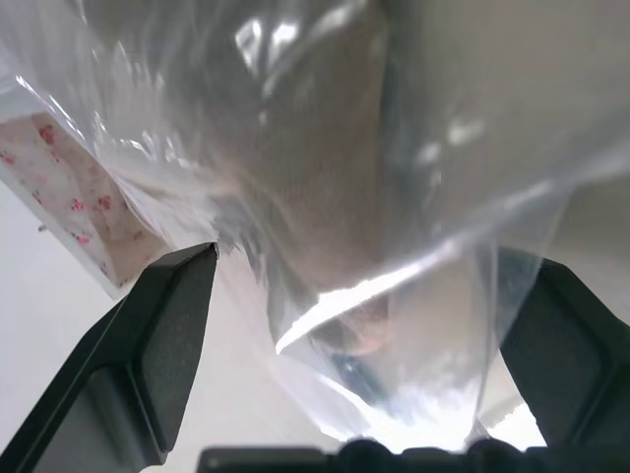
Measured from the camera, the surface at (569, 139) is 3.2 inches away.
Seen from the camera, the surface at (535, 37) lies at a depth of 3.2 inches.
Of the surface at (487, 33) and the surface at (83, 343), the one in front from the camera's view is the surface at (83, 343).
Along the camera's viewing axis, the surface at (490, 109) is 3.4 inches out.
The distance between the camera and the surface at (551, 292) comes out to 3.0 inches.
